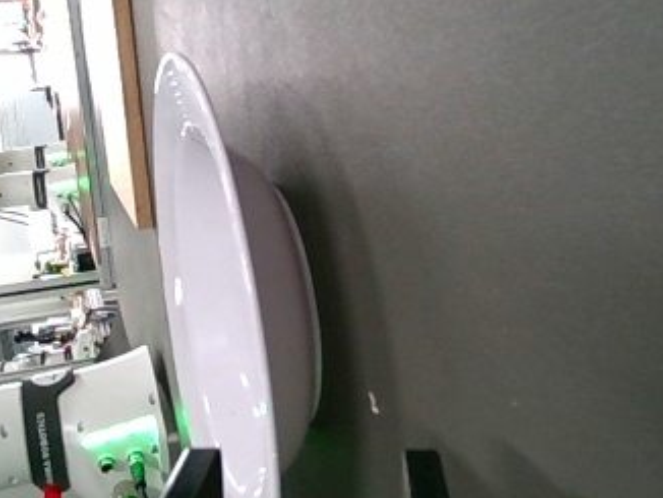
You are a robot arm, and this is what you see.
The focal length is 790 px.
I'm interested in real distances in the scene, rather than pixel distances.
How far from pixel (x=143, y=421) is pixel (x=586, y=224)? 76.5 cm.
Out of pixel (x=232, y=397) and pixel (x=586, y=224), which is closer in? Pixel (x=586, y=224).
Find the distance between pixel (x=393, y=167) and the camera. 20.6 cm.
